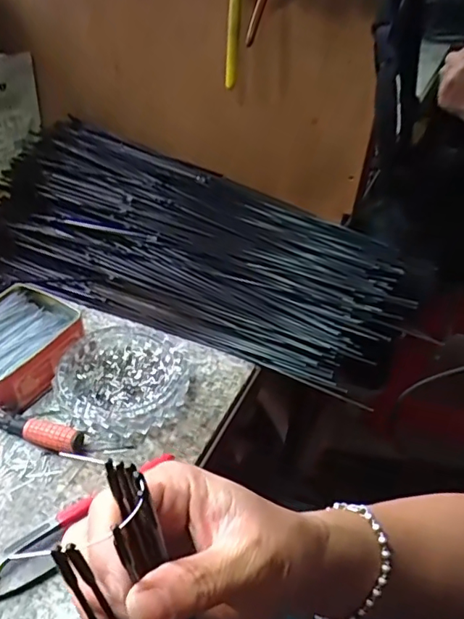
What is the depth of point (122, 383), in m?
0.494
